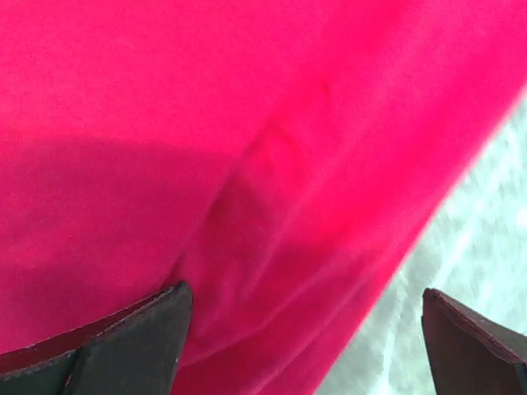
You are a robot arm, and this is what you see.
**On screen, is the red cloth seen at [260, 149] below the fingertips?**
No.

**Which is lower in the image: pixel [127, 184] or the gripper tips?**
The gripper tips are lower in the image.

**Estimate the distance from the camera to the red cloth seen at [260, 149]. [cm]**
It's roughly 15 cm from the lens.

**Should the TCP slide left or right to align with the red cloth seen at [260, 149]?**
Left, no doubt.

